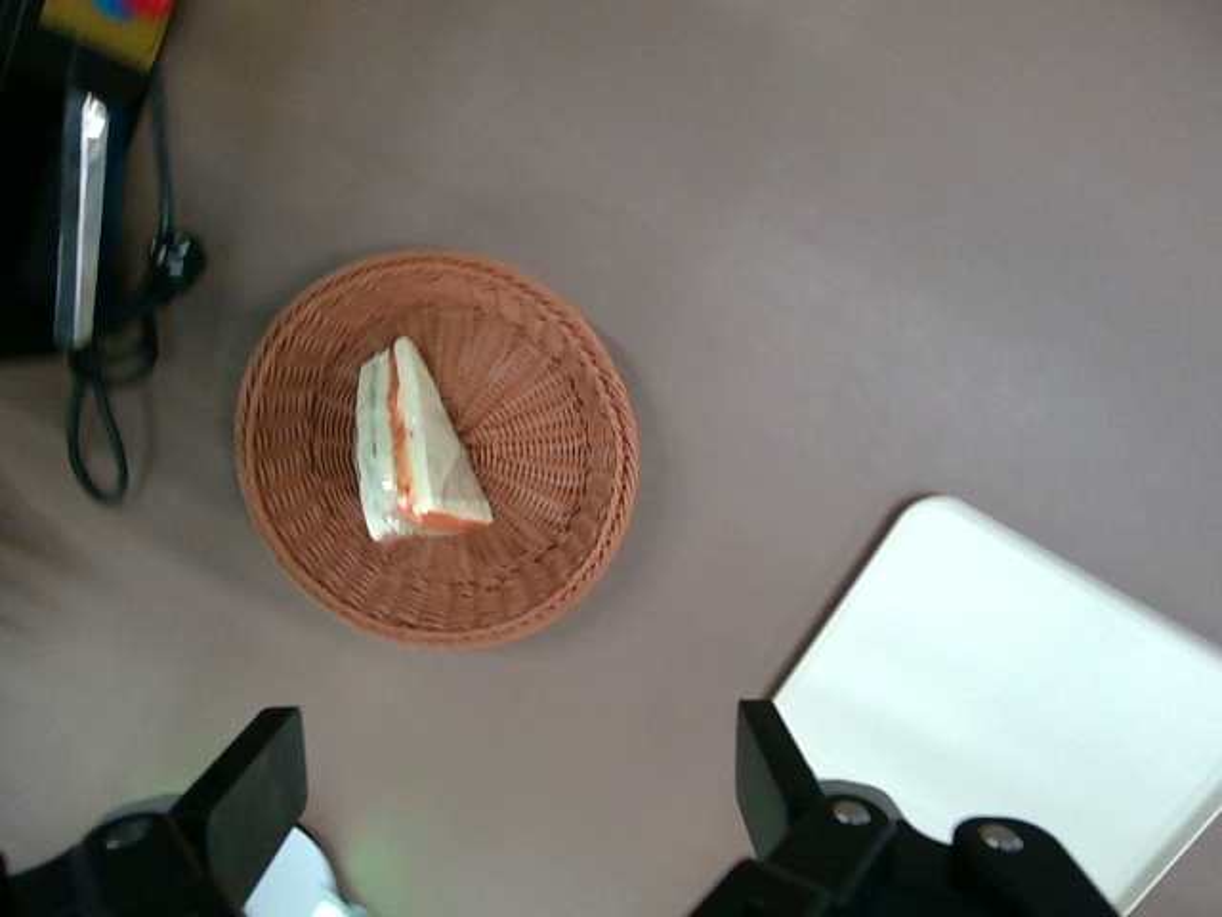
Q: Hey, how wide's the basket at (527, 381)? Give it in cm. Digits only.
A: 28.7
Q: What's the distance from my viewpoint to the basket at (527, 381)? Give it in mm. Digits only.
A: 551
